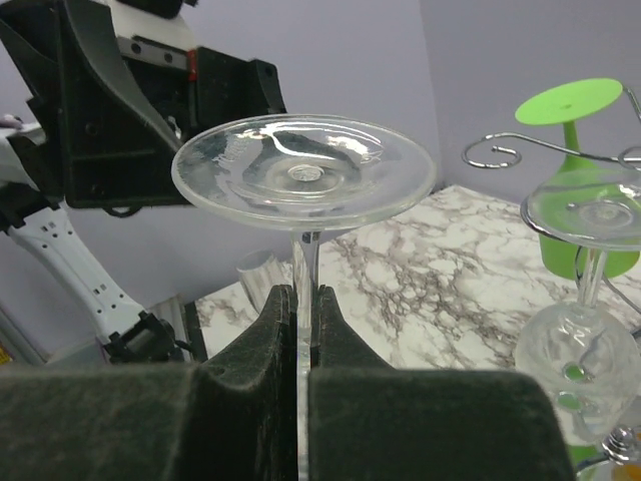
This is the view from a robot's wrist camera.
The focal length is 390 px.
Input: Point [157, 250] further away than point [490, 275]? Answer yes or no.
Output: yes
Input: Give the depth of point [132, 100] relative to the camera. [millimetres]
Output: 177 mm
Input: Estimate how far from the lens point [159, 413] is. [millimetres]
Output: 34 mm
Input: Point [159, 413] to point [40, 347], how far (millimetres)?
Output: 976 mm
Input: Which is nearer in depth, point [194, 44] or point [147, 120]?
Output: point [147, 120]
Input: distance from camera to point [40, 347] (millimetres)?
Output: 801 mm
Input: Between point [194, 44] and point [490, 275], how far is it (millimetres)?
Output: 595 mm
